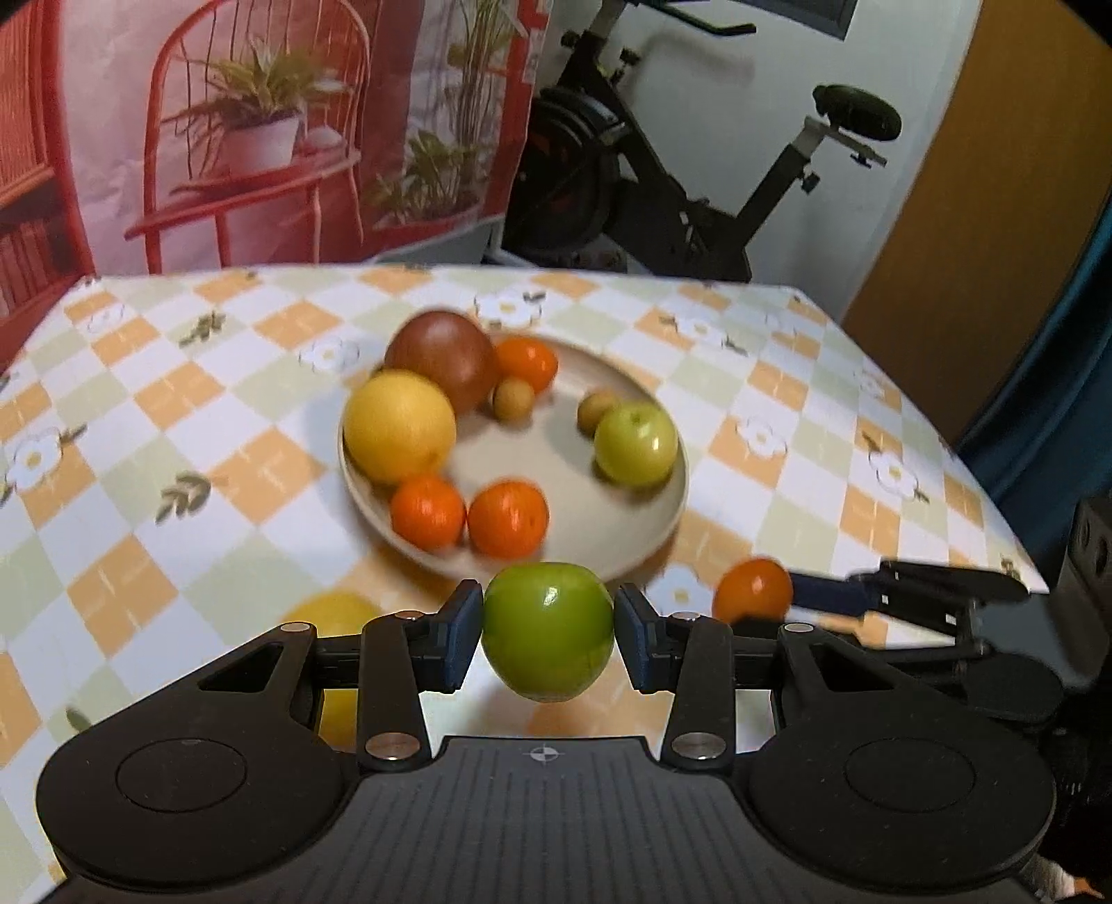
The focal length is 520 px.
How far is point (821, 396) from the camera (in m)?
0.427
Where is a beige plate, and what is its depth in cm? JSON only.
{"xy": [604, 528], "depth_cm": 27.9}
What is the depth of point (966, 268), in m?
0.590
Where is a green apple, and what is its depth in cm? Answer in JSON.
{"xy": [546, 613], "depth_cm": 14.5}
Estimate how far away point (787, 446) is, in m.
0.365
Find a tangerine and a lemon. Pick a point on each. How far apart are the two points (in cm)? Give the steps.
Tangerine: at (507, 516), depth ~ 23.2 cm
Lemon: at (399, 422), depth ~ 23.8 cm
Gap across the image ~ 6.7 cm
Depth gap = 23.8 - 23.2 = 0.6 cm
Straight-line distance = sqrt(gap across the image**2 + depth gap**2) = sqrt(6.7**2 + 0.6**2) = 6.7 cm
